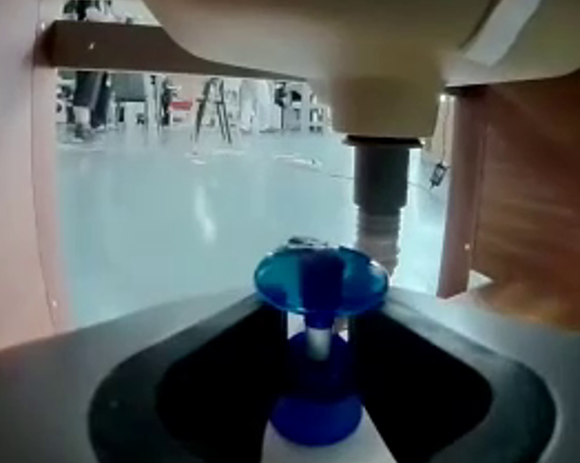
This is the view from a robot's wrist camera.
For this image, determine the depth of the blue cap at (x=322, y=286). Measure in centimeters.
Approximately 10 cm
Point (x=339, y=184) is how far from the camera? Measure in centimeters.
Approximately 163 cm
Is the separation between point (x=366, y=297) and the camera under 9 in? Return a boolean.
True
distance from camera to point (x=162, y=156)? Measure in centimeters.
Approximately 211 cm
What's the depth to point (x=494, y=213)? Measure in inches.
Approximately 18 in
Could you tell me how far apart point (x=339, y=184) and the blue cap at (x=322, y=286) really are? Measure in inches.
Approximately 61 in
